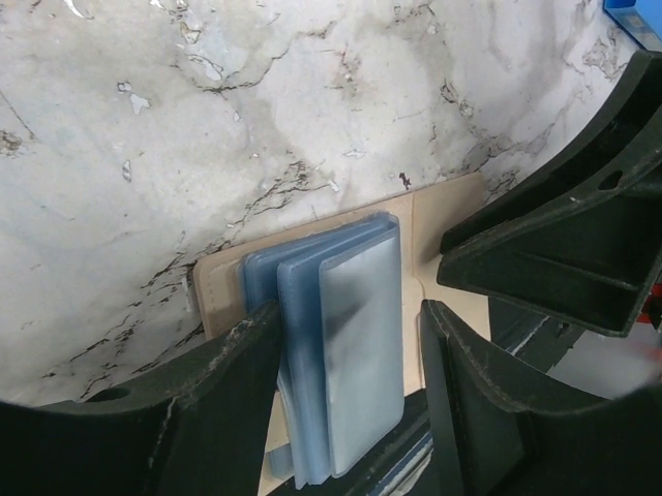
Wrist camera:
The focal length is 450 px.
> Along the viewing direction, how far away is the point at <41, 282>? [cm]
approximately 12.0cm
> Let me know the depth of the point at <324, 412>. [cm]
approximately 16.7cm
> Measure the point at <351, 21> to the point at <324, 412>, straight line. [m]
approximately 0.143m
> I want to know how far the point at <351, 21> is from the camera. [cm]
approximately 16.0cm
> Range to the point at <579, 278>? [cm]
approximately 17.3cm
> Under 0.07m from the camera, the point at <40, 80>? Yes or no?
no
